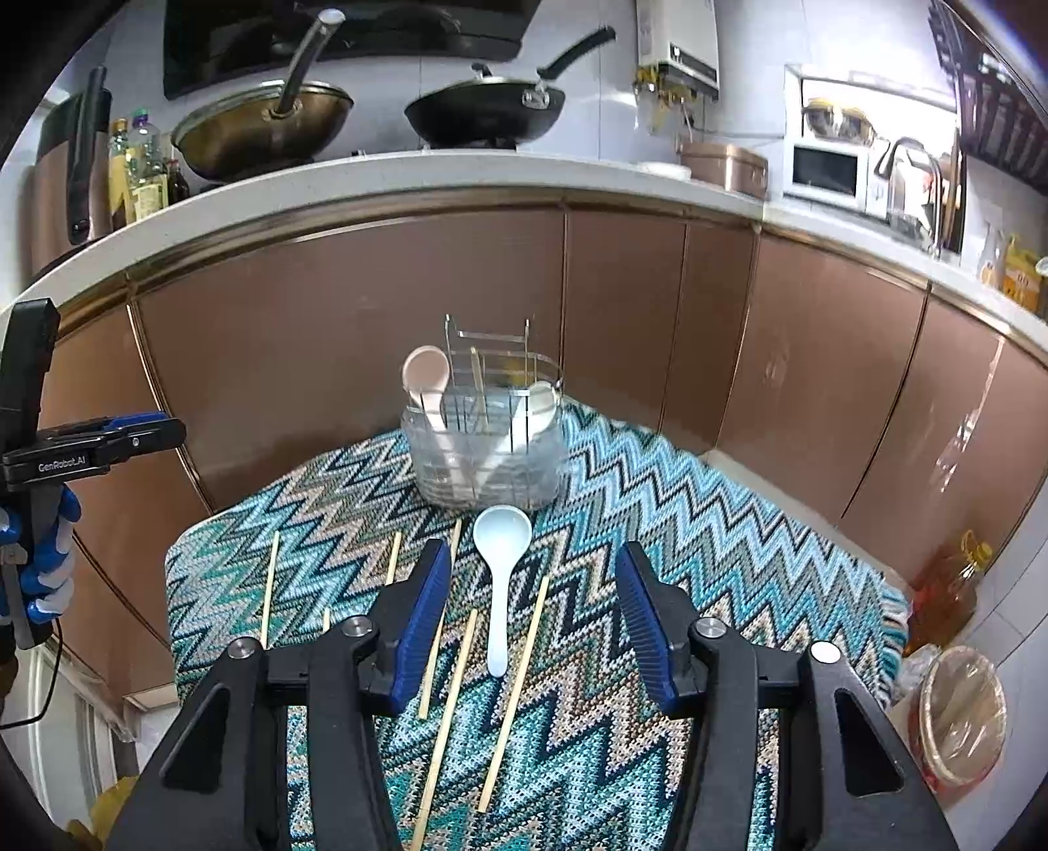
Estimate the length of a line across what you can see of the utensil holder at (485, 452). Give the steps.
Real size ~ 14.1 cm
Edge pixels: (402, 414), (561, 412)
Size in pixels = sqrt((561 - 402)**2 + (414 - 412)**2) = 159 px
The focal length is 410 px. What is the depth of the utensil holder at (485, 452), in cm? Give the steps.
Distance from the camera = focal length * real size / size in pixels = 410 * 14.1 / 159 = 36.4 cm
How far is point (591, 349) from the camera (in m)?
0.65
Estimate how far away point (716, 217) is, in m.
0.67
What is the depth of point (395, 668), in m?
0.07
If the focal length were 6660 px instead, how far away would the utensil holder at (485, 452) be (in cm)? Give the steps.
Distance from the camera = focal length * real size / size in pixels = 6660 * 14.1 / 159 = 590.6 cm
